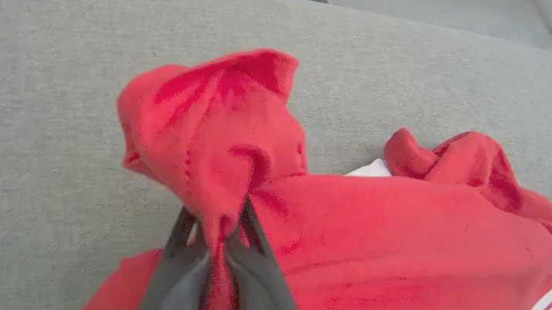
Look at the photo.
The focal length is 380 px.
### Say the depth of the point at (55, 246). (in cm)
About 16.8 centimetres from the camera.

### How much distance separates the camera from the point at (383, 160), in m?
0.300 metres.

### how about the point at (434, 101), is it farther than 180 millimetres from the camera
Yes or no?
yes

